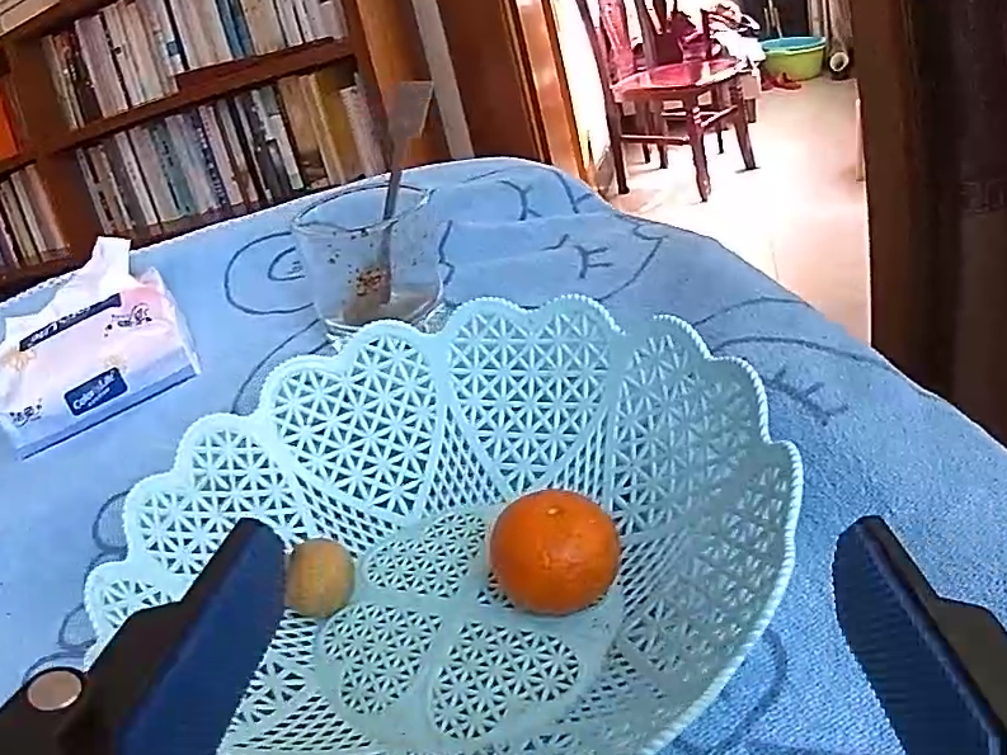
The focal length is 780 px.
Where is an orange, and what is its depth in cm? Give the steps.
Location: (550, 539)
Edge pixels: (489, 552), (619, 552)
Apparent span = 619 - 489 = 130 px
True span: about 3.9 cm
Depth = focal length * true span / apparent span = 780 * 3.9 / 130 = 23.4 cm
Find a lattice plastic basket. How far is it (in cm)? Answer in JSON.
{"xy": [423, 717], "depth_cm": 20.7}
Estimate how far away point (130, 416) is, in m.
0.392
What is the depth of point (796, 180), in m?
2.727
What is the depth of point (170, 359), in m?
0.409
